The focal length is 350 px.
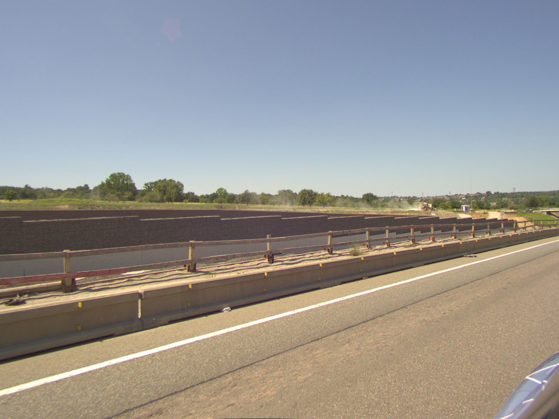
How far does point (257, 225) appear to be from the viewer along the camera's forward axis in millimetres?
45275

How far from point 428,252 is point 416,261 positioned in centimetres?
93

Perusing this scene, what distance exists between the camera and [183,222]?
38194 mm

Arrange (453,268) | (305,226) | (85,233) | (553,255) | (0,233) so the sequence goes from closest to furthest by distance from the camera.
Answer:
(453,268) → (553,255) → (0,233) → (85,233) → (305,226)

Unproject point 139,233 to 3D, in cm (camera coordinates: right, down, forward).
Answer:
(-1442, 237, 3481)

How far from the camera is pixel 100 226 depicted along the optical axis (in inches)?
1272

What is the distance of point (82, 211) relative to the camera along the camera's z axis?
71935mm

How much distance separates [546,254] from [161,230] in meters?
32.5

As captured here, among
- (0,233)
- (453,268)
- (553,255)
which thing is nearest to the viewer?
(453,268)

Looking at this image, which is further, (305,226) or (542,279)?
(305,226)

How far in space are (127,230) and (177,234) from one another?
215 inches

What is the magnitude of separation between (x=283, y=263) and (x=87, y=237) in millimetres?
25696

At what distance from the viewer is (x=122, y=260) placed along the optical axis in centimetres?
3334

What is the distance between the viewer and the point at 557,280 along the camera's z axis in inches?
299

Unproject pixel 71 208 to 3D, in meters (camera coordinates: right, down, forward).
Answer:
(-43.76, -0.09, 70.41)

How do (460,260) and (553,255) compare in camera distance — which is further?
(553,255)

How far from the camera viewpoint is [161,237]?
3646cm

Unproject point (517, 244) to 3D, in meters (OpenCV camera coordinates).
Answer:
(10.58, 1.50, 16.20)

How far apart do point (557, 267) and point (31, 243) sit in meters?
34.3

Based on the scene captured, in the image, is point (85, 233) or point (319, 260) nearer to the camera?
point (319, 260)

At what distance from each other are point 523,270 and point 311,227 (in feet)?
143

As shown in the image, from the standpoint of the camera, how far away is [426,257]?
414 inches

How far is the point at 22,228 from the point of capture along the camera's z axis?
92.2ft
